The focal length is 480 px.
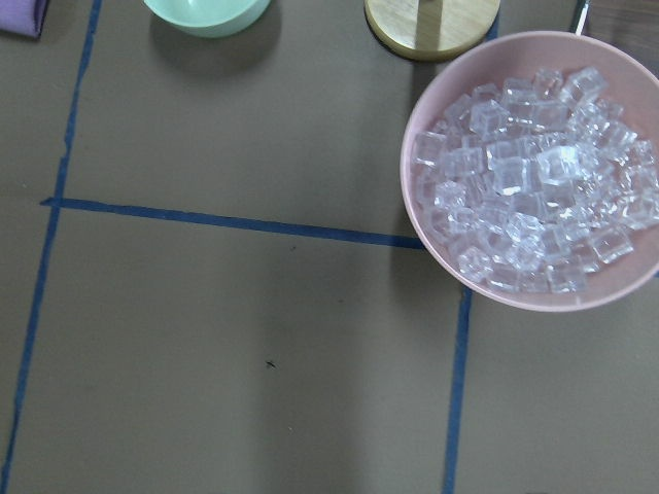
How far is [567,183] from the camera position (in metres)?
0.367

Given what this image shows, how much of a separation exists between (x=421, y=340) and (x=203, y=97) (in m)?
0.317

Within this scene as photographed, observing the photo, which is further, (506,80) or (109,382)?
(109,382)

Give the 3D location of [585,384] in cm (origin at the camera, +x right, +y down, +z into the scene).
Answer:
(22.0, 12.0, 41.1)

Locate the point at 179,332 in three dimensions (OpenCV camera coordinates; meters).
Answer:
(-0.143, 0.083, 0.450)

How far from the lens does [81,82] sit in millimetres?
491

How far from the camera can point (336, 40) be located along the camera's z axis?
0.470 metres

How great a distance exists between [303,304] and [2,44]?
16.78 inches

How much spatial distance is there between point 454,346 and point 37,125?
0.469 m

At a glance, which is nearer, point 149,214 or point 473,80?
point 473,80

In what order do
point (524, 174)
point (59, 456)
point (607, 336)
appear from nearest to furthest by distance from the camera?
point (524, 174) < point (607, 336) < point (59, 456)

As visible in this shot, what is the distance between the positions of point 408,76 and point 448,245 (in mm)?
179

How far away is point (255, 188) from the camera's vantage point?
46.0cm

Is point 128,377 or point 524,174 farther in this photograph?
point 128,377

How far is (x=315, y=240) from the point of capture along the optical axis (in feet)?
1.470

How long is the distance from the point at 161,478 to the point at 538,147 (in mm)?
434

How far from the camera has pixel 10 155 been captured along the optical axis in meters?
0.488

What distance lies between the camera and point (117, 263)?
463mm

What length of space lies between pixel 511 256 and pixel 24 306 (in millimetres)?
455

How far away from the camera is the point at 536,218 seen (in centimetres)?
36.8

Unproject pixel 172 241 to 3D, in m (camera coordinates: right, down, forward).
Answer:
(-0.153, -0.004, 0.461)

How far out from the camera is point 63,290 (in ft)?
1.526

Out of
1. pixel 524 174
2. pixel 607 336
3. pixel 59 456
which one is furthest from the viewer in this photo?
pixel 59 456
